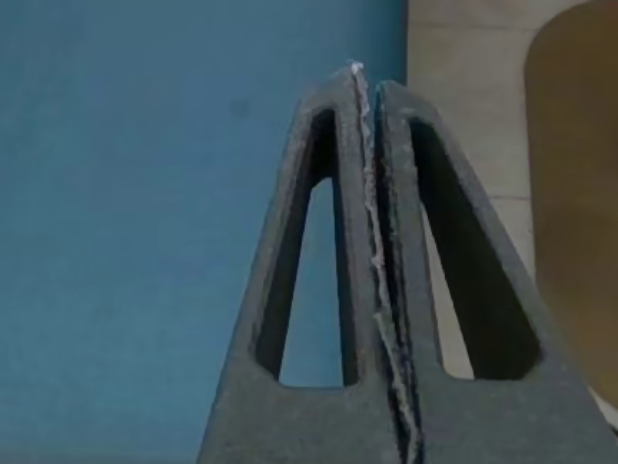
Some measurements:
The point at column 6, row 245 lies at roughly 0.661 m from the camera.
The depth of the point at column 3, row 398 is 0.604 m.
The camera sees the point at column 457, row 95 at a depth of 1.321 m.
distance from the point at column 511, row 149 to the point at column 33, row 358 is roughly 0.810 m
The nearer to the camera, of the point at column 511, row 149 and the point at column 33, row 358, is the point at column 33, row 358.
Of the two, the point at column 612, row 285 and the point at column 49, row 279, the farther is the point at column 612, row 285.
